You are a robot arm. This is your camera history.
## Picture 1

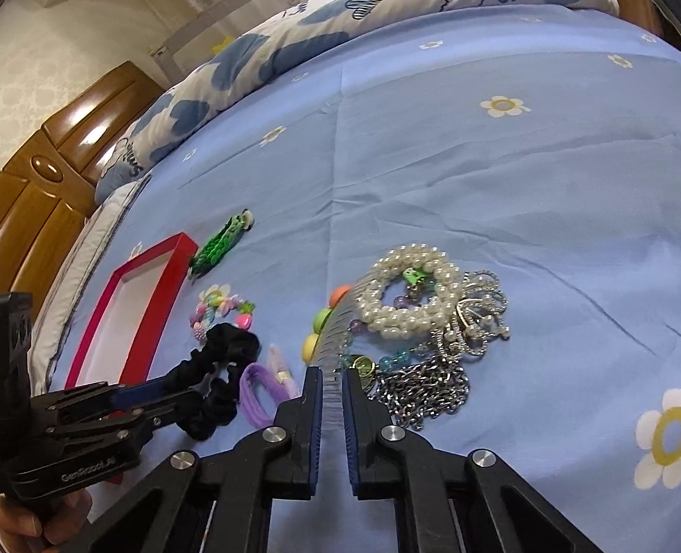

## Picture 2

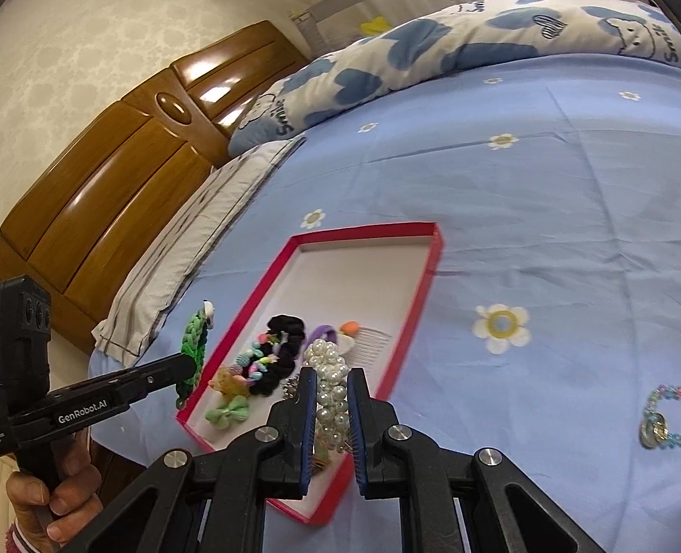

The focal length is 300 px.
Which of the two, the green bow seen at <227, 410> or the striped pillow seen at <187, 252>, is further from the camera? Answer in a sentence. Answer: For the green bow seen at <227, 410> versus the striped pillow seen at <187, 252>, the deeper object is the striped pillow.
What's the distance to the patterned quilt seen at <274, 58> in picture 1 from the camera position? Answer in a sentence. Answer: Along the camera's viewing axis, the patterned quilt seen at <274, 58> in picture 1 is 64.3 cm out.
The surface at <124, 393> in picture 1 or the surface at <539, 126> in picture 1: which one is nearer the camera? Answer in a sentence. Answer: Looking at the surface at <124, 393> in picture 1 and the surface at <539, 126> in picture 1, the camera sits closer to the surface at <124, 393> in picture 1.
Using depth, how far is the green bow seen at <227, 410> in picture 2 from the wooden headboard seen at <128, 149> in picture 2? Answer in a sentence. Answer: The real-world distance between the green bow seen at <227, 410> in picture 2 and the wooden headboard seen at <128, 149> in picture 2 is approximately 100.7 cm.
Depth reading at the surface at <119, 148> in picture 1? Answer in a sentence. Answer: The image puts the surface at <119, 148> in picture 1 at a depth of 82.3 cm.
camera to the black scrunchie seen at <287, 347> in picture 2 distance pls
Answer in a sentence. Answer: The camera is separated from the black scrunchie seen at <287, 347> in picture 2 by 28.5 cm.
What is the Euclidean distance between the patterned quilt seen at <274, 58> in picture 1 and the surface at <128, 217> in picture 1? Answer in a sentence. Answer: As the crow flies, the patterned quilt seen at <274, 58> in picture 1 to the surface at <128, 217> in picture 1 is 57.9 cm.
